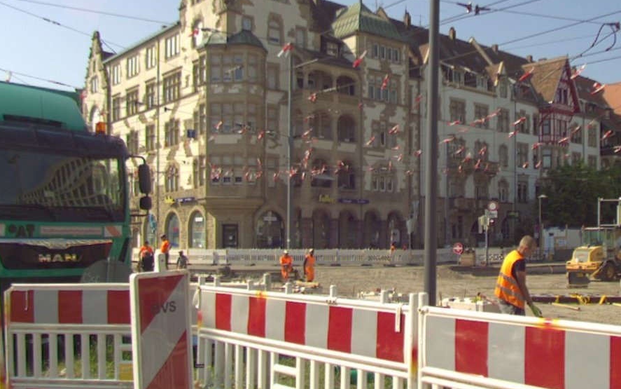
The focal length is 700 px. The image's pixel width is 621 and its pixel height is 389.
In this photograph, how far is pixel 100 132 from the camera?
31.0ft

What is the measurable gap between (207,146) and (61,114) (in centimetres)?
4135

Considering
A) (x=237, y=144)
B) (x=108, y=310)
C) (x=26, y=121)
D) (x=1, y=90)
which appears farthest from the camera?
(x=237, y=144)

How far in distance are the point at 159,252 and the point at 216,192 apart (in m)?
47.3

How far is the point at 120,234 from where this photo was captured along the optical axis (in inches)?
360

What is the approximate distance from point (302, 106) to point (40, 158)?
42766 millimetres

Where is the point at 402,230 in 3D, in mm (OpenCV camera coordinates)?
(7692, 2893, 57841)

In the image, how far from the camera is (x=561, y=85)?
7450 cm

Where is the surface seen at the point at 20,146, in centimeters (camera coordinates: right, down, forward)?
(-327, -52, 817)

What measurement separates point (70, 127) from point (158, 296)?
5417 mm

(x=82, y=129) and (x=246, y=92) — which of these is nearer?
(x=82, y=129)

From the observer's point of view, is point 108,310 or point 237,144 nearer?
point 108,310

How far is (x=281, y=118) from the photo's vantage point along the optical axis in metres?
53.3

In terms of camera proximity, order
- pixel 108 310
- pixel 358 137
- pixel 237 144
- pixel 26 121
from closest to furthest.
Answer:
pixel 108 310
pixel 26 121
pixel 237 144
pixel 358 137

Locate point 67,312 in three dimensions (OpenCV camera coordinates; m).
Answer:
(-1.83, 0.87, 5.35)

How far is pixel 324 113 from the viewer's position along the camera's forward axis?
175ft

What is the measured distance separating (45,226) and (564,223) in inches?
2497

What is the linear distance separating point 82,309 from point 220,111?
151 feet

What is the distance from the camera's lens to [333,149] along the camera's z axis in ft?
176

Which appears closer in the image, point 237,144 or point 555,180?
point 237,144

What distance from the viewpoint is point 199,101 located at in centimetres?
5146

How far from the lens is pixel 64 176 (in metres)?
10.2

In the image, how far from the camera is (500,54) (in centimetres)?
330
